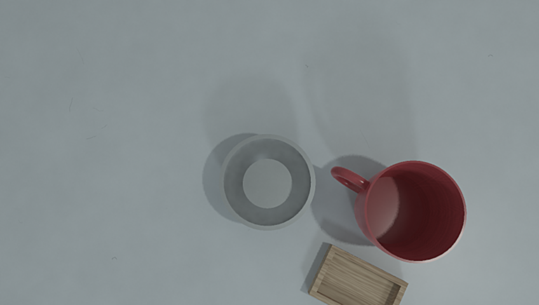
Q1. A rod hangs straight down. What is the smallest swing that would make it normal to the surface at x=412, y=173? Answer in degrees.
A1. 84 degrees.

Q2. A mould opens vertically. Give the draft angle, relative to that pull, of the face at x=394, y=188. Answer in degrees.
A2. 90 degrees.

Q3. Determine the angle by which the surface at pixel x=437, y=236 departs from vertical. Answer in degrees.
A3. 5 degrees.

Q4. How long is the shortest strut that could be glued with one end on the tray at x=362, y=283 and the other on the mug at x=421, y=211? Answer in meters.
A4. 0.022 m.

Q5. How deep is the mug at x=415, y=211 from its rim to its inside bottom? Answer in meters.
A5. 0.088 m.

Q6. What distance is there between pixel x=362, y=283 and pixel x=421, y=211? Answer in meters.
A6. 0.108 m.

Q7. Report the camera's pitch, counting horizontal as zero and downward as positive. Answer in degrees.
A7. 83 degrees.

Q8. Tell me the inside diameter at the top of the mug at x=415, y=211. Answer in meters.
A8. 0.093 m.

